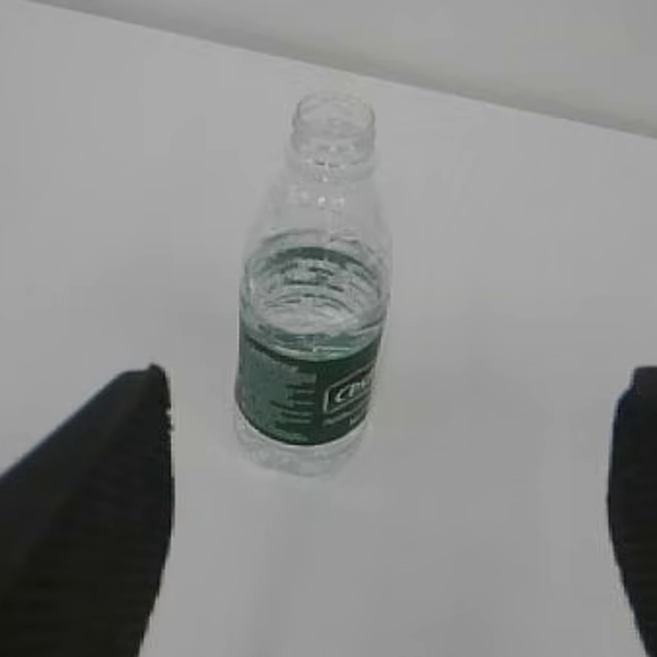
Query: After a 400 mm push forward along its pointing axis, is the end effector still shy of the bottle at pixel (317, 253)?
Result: no
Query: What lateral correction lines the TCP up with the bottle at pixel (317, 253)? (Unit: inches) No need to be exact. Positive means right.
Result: -1
